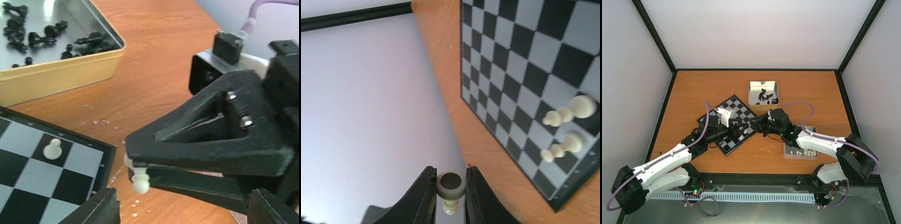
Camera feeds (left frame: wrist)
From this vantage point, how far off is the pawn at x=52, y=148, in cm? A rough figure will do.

26 cm

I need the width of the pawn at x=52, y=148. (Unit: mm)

17 mm

